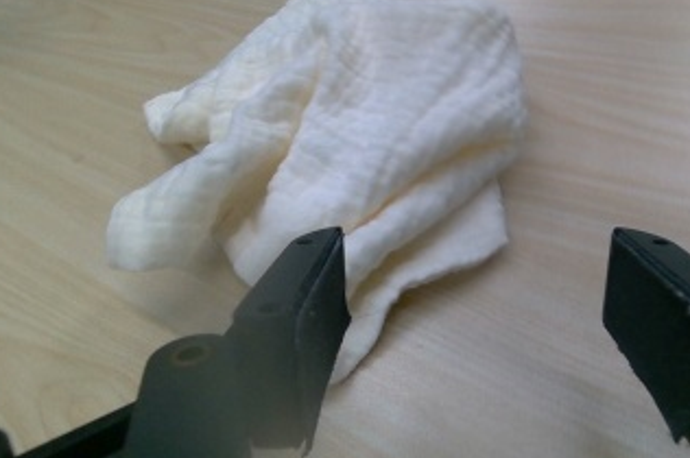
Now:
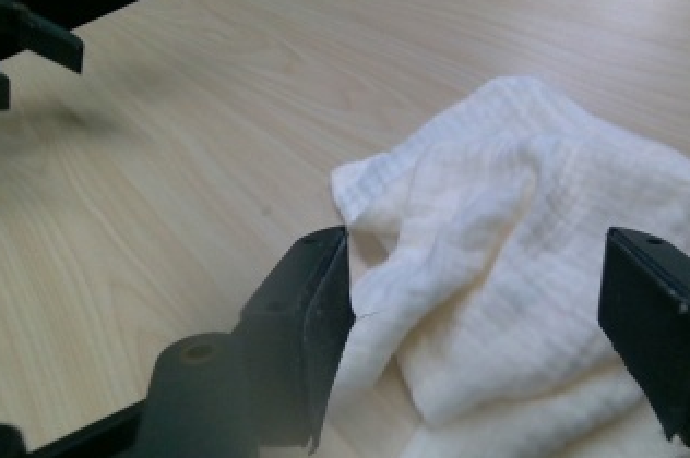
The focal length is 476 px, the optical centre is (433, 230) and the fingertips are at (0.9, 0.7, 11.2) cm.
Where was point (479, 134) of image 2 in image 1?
[284, 32]
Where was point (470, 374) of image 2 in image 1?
[280, 224]
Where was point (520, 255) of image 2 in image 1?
[322, 114]
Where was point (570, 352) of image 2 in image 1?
[369, 175]
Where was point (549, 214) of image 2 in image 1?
[343, 72]
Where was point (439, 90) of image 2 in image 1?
[257, 17]
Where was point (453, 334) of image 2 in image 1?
[265, 200]
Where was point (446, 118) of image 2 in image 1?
[258, 33]
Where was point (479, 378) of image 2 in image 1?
[289, 225]
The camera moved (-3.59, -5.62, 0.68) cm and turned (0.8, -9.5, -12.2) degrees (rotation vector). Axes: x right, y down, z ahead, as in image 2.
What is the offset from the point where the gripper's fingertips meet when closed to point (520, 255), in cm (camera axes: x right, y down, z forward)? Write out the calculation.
In image 1: (322, 114)
Lens distortion: small
Corrected for the turn = (322, 114) rotated by (-0.8, 9.5, 12.2) degrees = (428, 111)
Parallax in y = 111 − 255 = -144 px
Pixels from centre = 111 − 230 = -119 px
Depth = (focal length × move down − pixels from centre × move ahead) ÷ parallax = (476 × (-5.62) − (-119) × 0.68) ÷ (-144) = (-2675.12 − (-80.92)) ÷ (-144) = -2594.2 ÷ (-144) = 18.0 cm
Right of the camera = (x − centre x) × depth ÷ focal length = (520 − 433) × 18.0 ÷ 476 = 3.3 cm
Down from the camera = (y − centre y) × depth ÷ focal length = (255 − 230) × 18.0 ÷ 476 = 0.9 cm
Offset = (right, down, depth) − fingertips = (3.3, 0.9, 18.0) − (0.9, 0.7, 11.2) = (2.4, 0.2, 6.8) cm
If I closed now, would that point be between the fingertips? no
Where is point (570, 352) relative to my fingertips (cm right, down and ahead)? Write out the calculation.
In image 1: (369, 175)
Lens distortion: small
Corrected for the turn = (369, 175) rotated by (-0.8, 9.5, 12.2) degrees = (460, 178)
Parallax in y = 178 − 352 = -174 px
Pixels from centre = 178 − 230 = -52 px
Depth = (focal length × move down − pixels from centre × move ahead) ÷ parallax = (476 × (-5.62) − (-52) × 0.68) ÷ (-174) = (-2675.12 − (-35.36)) ÷ (-174) = -2639.76 ÷ (-174) = 15.2 cm
Right of the camera = (x − centre x) × depth ÷ focal length = (570 − 433) × 15.2 ÷ 476 = 4.4 cm
Down from the camera = (y − centre y) × depth ÷ focal length = (352 − 230) × 15.2 ÷ 476 = 3.9 cm
Offset = (right, down, depth) − fingertips = (4.4, 3.9, 15.2) − (0.9, 0.7, 11.2) = (3.5, 3.2, 4.0) cm
If I closed now, would that point be between the fingertips? no
